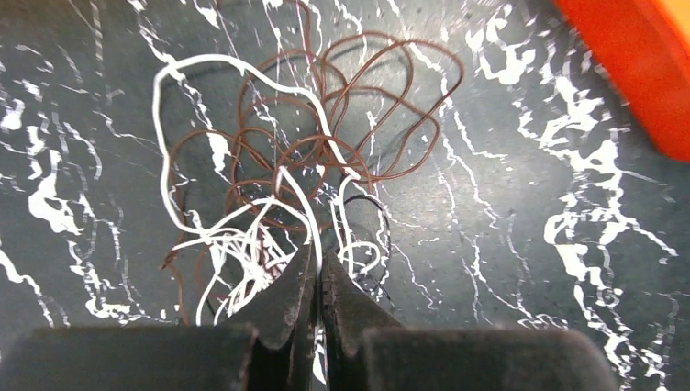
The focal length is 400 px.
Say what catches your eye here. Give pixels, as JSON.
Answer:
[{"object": "cables", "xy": [309, 154]}]

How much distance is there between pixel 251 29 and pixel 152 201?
0.425 feet

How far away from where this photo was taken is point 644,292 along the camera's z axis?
0.284m

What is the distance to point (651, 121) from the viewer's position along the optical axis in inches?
9.78

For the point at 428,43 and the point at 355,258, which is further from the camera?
the point at 355,258

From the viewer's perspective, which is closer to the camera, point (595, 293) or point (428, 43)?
point (428, 43)

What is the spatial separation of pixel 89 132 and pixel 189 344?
0.273 meters

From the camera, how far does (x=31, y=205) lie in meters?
0.259

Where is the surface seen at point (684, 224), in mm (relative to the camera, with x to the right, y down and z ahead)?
(227, 19, 274)

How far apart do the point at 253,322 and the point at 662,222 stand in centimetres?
30.4

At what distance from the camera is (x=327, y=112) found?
0.253 meters

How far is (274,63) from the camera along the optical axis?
24.6 cm

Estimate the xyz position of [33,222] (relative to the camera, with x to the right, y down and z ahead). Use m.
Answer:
(-0.216, 0.019, 0.261)

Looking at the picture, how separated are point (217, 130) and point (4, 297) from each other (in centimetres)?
20.3

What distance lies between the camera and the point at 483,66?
251mm

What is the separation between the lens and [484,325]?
284 millimetres

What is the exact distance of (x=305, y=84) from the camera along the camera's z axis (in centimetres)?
24.9

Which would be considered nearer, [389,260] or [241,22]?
[241,22]
